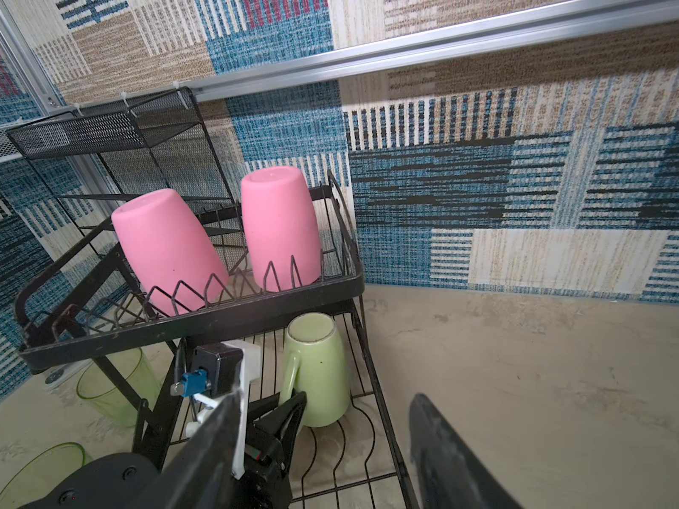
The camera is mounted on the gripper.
To be level with the pink cup at pixel [167, 246], the gripper must still advance seventeen centimetres.
Measured left/right from the fingertips, the pink cup at pixel [167, 246] sits fifteen centimetres left.
The forward distance from the fingertips along the gripper's pointing direction to the pale-green mug at pixel [314, 373] is seventeen centimetres.
To bring the tool in line with the pale-green mug at pixel [314, 373], nudge it left.
